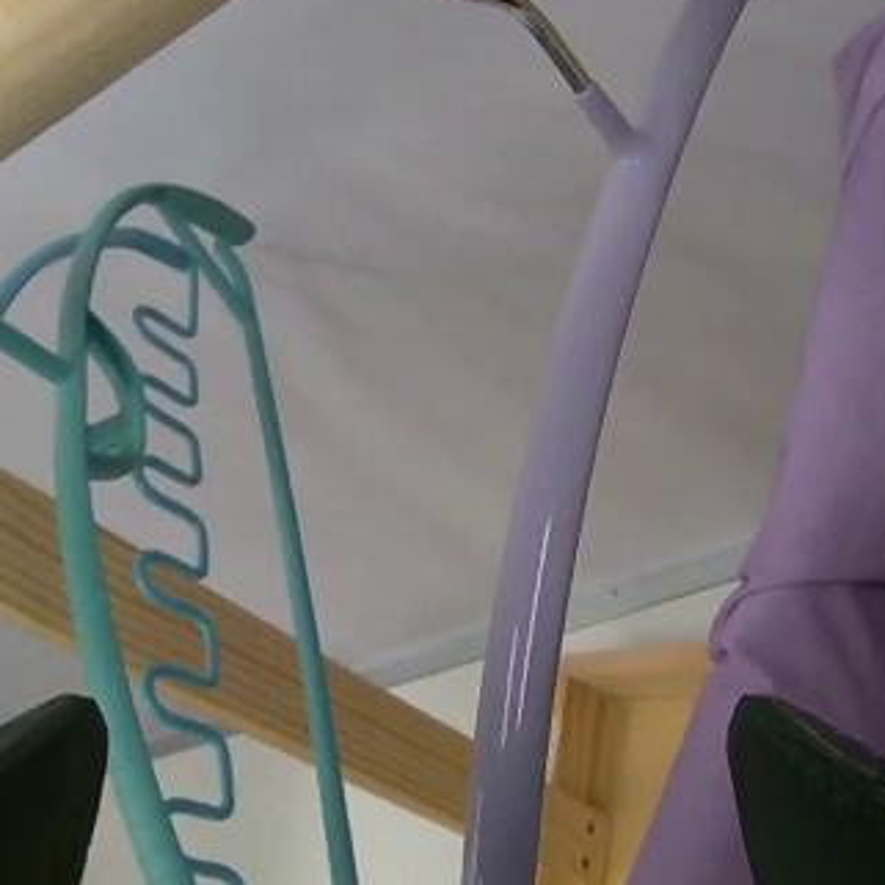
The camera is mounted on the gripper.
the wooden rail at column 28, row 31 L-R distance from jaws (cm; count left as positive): +5.9
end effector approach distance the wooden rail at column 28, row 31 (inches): 3.4
